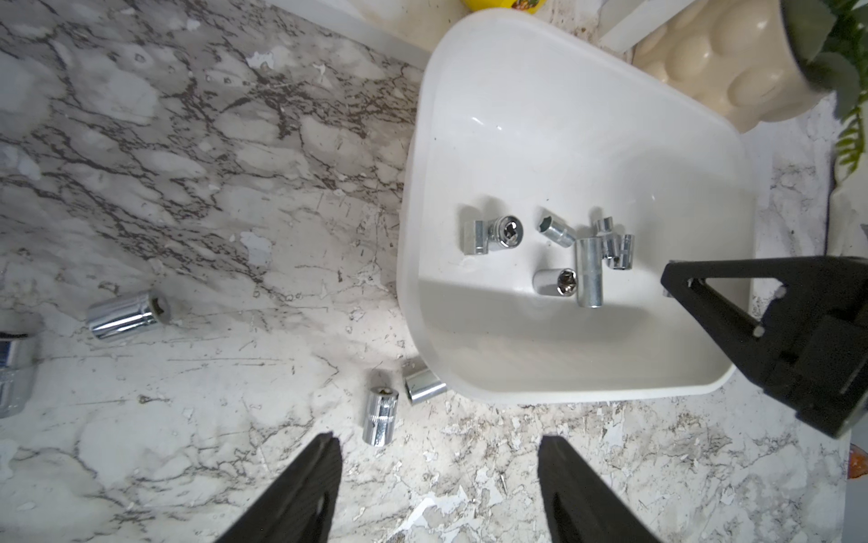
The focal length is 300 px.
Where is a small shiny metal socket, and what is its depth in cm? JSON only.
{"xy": [556, 231], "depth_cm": 21.1}
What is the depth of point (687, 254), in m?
0.240
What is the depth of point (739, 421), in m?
0.325
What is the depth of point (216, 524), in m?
0.152
